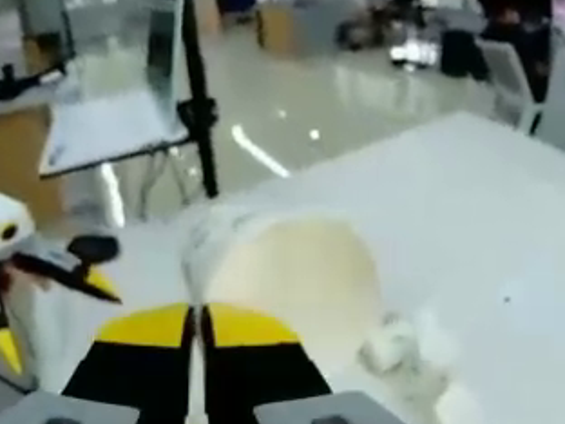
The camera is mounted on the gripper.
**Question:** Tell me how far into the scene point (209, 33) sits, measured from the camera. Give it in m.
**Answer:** About 5.13 m

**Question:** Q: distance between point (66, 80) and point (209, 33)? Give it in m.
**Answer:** About 3.99 m

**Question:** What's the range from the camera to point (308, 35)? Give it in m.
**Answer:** About 4.85 m

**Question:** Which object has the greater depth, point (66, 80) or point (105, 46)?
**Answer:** Point (105, 46)

